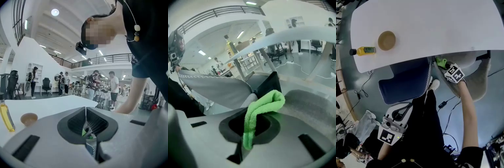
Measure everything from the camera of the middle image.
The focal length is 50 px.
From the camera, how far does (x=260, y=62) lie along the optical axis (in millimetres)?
753

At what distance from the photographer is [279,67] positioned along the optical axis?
4.461 feet

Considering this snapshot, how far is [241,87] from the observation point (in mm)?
127

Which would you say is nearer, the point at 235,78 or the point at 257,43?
the point at 257,43

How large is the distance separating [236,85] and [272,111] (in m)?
0.096

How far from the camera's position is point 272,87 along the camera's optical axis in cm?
17.0

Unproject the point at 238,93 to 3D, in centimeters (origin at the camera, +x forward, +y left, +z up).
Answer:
(13.1, 3.6, -2.7)

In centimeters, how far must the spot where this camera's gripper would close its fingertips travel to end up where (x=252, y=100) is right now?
2.0

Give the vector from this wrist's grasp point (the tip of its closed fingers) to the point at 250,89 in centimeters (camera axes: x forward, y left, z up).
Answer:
(3.4, -0.5, 3.6)

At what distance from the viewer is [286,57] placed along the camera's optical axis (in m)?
1.570

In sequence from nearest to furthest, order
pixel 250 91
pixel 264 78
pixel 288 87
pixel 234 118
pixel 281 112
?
1. pixel 234 118
2. pixel 250 91
3. pixel 281 112
4. pixel 288 87
5. pixel 264 78

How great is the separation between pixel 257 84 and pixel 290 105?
1.087ft

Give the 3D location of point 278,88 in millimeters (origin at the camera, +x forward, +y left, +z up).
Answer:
(204, -117, -18)

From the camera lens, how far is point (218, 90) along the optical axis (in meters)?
0.107

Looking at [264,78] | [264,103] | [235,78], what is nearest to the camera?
[264,103]

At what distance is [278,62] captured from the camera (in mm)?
1591

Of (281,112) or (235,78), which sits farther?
(281,112)

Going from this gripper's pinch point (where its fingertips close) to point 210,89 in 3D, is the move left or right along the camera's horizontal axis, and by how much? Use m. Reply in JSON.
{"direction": "left", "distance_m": 0.092}

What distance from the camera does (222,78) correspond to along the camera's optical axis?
10.2 cm

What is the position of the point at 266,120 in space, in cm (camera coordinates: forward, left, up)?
(6.3, -2.2, -5.5)

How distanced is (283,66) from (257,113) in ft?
5.337

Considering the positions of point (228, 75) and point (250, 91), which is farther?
point (228, 75)

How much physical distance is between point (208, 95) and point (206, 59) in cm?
490.7

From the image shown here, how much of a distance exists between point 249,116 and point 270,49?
1.737 m

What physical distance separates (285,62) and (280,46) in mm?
654

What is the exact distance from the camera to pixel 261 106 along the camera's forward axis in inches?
3.13

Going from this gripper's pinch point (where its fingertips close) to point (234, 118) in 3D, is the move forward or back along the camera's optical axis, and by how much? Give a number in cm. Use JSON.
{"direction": "back", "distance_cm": 4.5}
